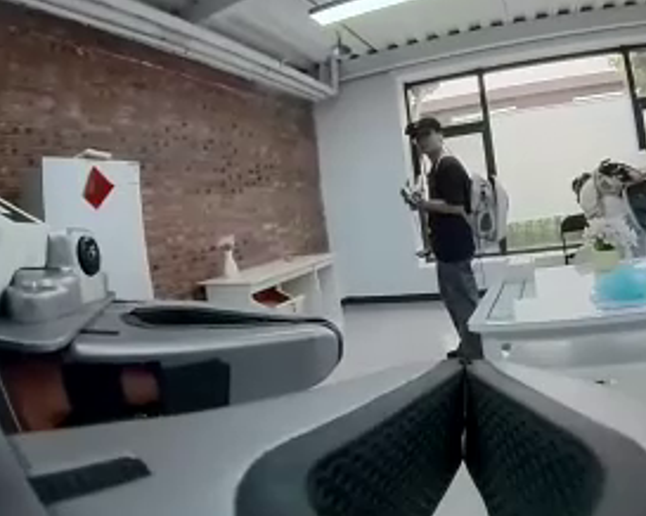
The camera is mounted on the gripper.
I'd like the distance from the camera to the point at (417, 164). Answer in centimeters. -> 394.7
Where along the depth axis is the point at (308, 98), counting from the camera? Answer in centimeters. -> 414.2
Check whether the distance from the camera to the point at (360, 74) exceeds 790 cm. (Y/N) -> N
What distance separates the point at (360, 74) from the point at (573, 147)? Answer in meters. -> 2.576
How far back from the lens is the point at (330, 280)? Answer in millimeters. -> 3690
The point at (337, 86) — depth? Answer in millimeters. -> 3914
